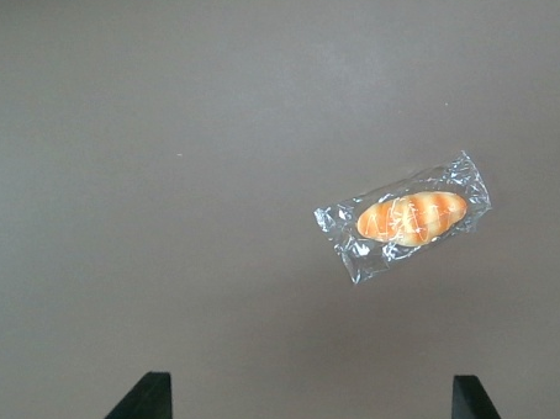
From the viewpoint of this photo, the wrapped roll is 58.4 cm away.
Side to side, the width of the wrapped roll is about 6.4 cm.
End to end, the wrapped roll spans about 13.7 cm.
